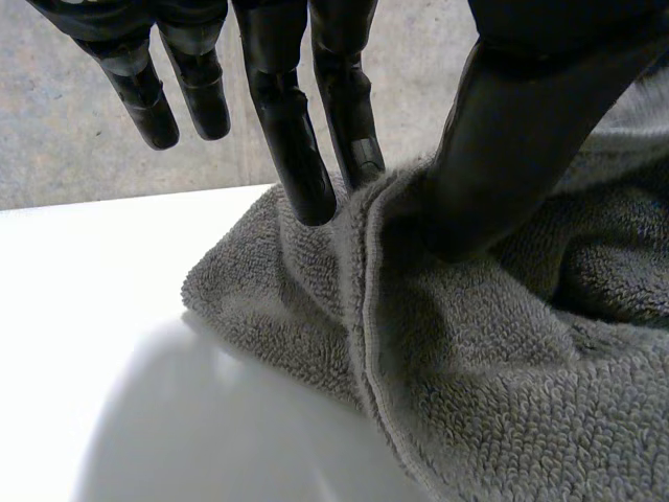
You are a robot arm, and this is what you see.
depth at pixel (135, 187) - 64.3 cm.
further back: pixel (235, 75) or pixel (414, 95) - Pixel (414, 95).
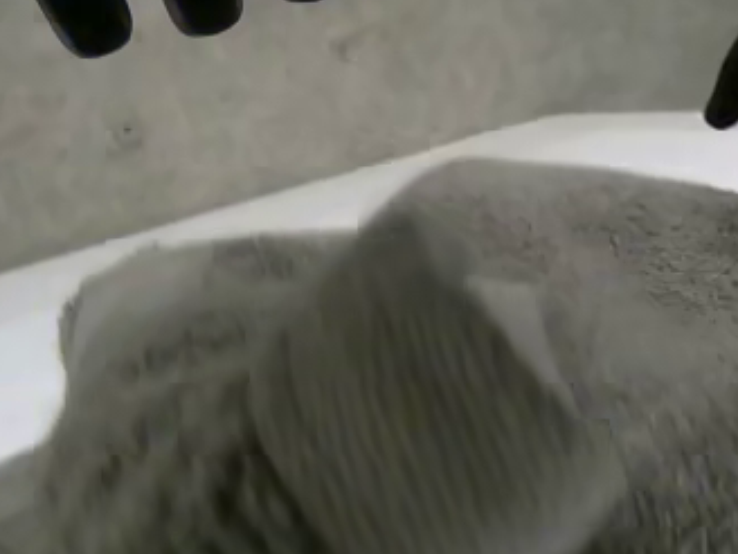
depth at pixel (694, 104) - 106.8 cm.
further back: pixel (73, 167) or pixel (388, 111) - Pixel (388, 111).
